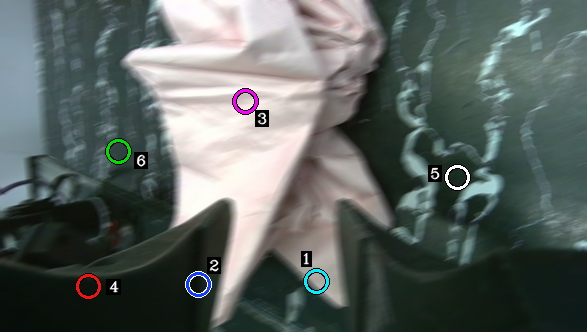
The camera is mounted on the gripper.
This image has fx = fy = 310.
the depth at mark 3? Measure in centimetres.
The camera depth at mark 3 is 18.9 cm.
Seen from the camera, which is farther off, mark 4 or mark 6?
When mark 4 and mark 6 are compared by camera distance, the farther is mark 6.
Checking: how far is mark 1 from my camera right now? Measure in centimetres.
The z-distance from the camera to mark 1 is 25.4 cm.
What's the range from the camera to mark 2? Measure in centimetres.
Mark 2 is at a depth of 9.7 cm.
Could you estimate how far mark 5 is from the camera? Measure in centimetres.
Measured from the camera, mark 5 is 21.4 cm away.
